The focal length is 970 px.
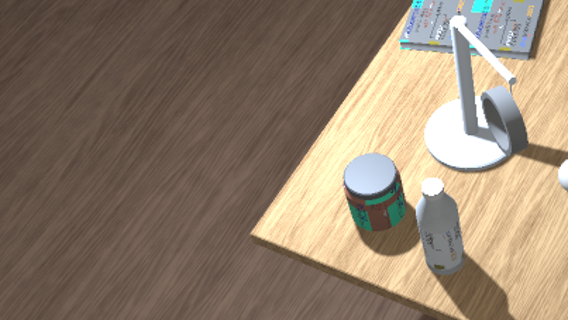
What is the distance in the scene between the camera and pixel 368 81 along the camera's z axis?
1720mm

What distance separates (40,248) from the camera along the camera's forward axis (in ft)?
8.35

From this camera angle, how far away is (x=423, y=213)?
1.34m

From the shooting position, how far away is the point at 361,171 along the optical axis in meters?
1.47

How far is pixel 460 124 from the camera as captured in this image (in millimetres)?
1592

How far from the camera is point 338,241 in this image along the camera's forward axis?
59.79 inches

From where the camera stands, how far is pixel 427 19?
1.76 m
